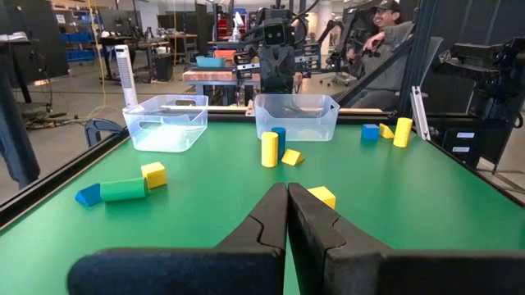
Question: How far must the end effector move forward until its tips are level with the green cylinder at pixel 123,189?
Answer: About 25.9 cm

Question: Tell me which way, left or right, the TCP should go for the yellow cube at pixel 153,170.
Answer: Left

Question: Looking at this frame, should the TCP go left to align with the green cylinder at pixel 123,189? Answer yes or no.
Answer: Yes

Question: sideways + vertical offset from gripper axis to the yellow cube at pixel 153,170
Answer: Left 19.5 cm, then down 12.7 cm

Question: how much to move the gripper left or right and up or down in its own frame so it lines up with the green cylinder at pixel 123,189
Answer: Left 22.5 cm, then down 13.8 cm

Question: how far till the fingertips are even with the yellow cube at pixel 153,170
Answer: About 30.5 cm

